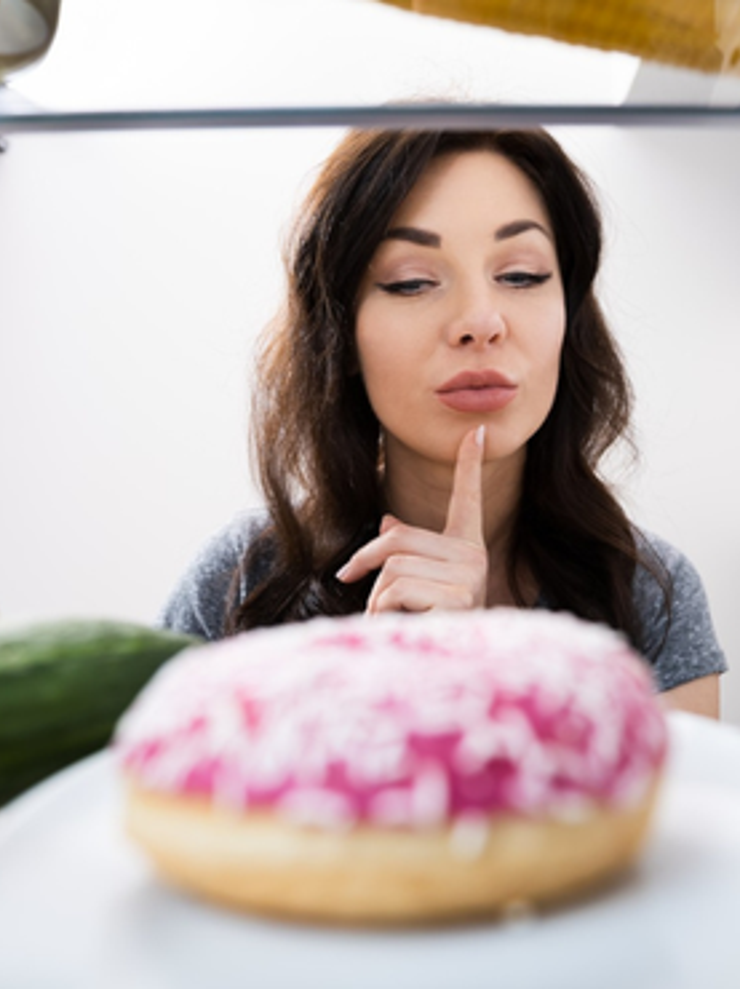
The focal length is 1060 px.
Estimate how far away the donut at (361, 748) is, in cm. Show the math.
Edge pixels: (121, 773), (670, 748)
Real size ≈ 12.4 cm
Size in the image = √((670 − 121)² + (773 − 748)²) = 550 px
Distance = focal length × real size / size in the image = 1060 × 12.4 / 550 = 23.9 cm
